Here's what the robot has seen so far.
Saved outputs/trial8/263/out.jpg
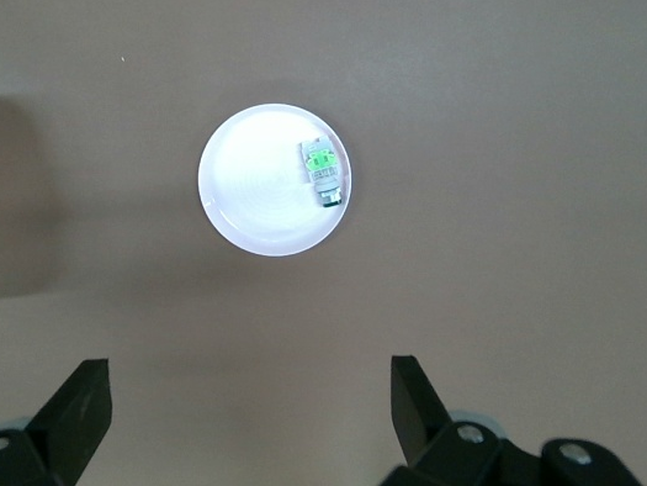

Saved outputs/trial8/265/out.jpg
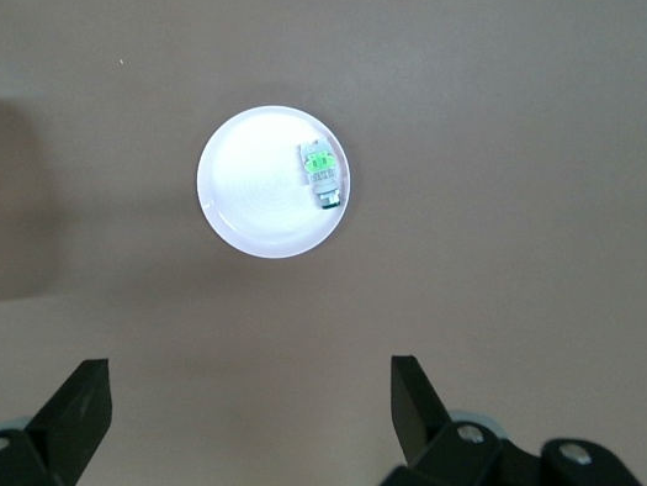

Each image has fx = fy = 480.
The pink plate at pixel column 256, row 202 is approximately 18.6 cm in width.
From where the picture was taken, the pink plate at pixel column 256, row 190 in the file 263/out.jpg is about 58.6 cm away.
